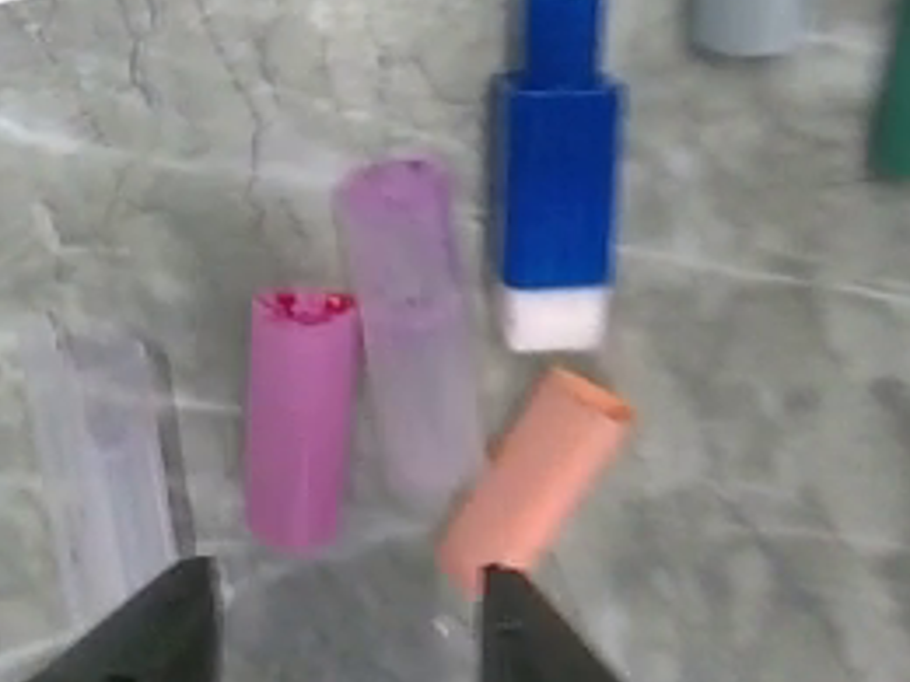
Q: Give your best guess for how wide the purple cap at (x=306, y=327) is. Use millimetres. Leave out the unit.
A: 12
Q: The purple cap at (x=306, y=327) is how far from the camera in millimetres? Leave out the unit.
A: 158
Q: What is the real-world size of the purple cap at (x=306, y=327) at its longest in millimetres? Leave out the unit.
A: 33
